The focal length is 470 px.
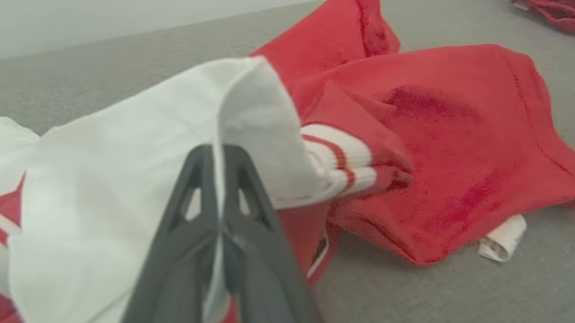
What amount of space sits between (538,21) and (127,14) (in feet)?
1.550

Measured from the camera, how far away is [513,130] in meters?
0.284

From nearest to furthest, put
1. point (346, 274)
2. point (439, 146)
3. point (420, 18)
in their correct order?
point (346, 274)
point (439, 146)
point (420, 18)

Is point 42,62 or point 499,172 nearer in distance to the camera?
point 499,172

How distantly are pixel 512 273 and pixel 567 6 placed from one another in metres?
0.353

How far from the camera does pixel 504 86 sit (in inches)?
11.58

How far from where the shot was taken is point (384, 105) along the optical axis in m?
0.261

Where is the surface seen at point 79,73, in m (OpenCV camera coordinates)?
(-0.166, -0.071, 0.349)

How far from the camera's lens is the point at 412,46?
0.430m

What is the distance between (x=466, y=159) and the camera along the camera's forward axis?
0.271 meters

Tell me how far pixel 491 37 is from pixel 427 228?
28.1 cm

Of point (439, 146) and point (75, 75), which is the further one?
point (75, 75)

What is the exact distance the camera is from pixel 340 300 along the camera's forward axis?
0.223 meters

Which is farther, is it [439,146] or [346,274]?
[439,146]

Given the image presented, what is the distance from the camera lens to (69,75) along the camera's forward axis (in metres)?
0.345

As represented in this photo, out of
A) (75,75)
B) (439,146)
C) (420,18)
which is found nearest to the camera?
(439,146)

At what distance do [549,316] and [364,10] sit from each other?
0.221m

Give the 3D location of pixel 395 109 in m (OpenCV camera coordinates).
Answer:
(0.058, -0.029, 0.268)

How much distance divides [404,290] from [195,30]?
31.0cm

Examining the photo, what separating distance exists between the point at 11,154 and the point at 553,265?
29.6 cm

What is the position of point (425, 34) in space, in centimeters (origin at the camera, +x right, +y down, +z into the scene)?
(12.5, -11.8, 45.4)

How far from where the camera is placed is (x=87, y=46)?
0.391 meters

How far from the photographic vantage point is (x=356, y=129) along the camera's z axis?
19.9 cm
